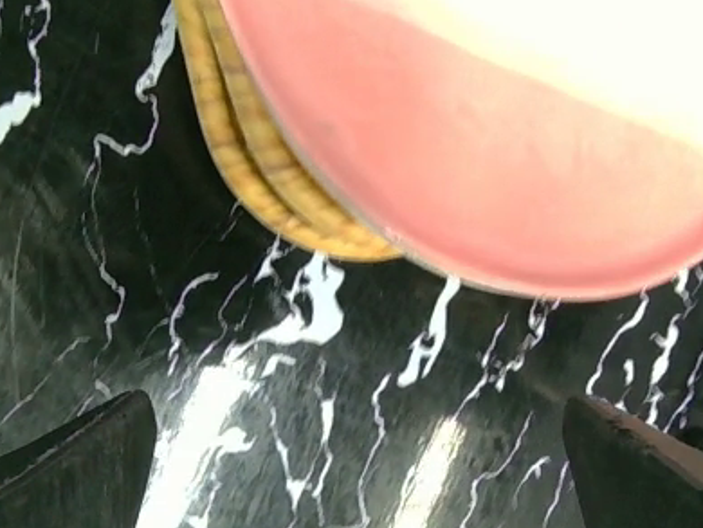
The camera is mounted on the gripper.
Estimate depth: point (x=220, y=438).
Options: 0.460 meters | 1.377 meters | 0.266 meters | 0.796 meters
0.266 meters
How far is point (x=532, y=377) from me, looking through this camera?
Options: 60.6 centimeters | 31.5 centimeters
31.5 centimeters
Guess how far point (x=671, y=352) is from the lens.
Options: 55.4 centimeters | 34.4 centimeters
34.4 centimeters
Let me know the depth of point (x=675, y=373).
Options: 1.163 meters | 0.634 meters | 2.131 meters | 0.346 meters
0.346 meters
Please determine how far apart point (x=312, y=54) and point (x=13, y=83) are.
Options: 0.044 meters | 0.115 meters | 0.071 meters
0.115 meters
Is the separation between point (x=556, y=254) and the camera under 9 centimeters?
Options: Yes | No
No
